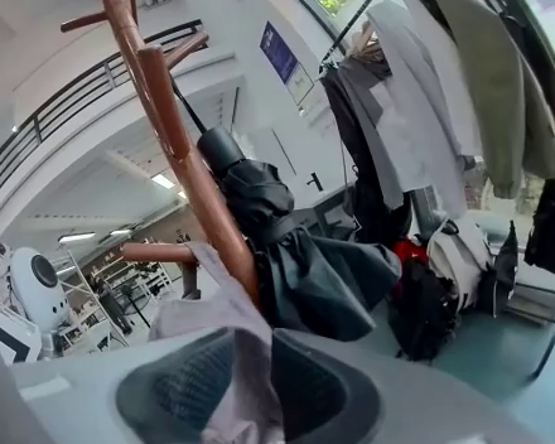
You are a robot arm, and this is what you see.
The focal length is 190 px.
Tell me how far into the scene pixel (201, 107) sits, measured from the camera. 252 cm.
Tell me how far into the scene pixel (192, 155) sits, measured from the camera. 16 cm.
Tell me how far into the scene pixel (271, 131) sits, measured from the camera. 208 cm.
